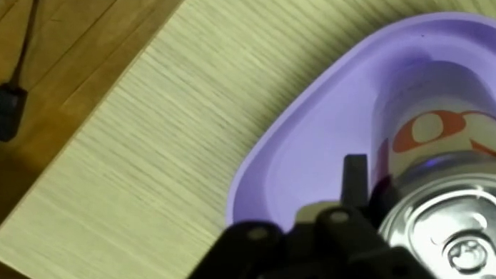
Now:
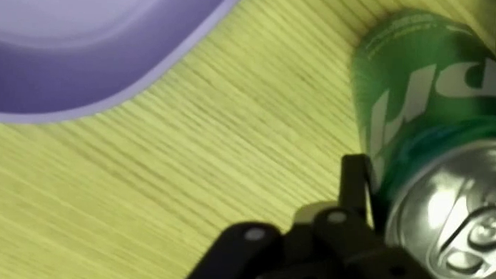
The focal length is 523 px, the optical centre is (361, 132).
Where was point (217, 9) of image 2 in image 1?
out of view
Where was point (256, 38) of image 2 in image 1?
out of view
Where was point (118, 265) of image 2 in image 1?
out of view
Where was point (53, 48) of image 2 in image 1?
out of view
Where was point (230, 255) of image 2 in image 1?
on the gripper
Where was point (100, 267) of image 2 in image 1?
out of view
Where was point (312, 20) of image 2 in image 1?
out of view
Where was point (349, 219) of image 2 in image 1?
on the gripper
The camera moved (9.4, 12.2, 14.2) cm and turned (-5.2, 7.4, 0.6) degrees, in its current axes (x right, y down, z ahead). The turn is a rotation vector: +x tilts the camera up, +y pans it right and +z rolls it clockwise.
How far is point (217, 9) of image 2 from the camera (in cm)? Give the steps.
In image 1: out of view, so can't triangulate
Estimated depth: about 17.0 cm
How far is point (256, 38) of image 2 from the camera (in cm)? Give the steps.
In image 1: out of view, so can't triangulate
Estimated depth: about 20.9 cm
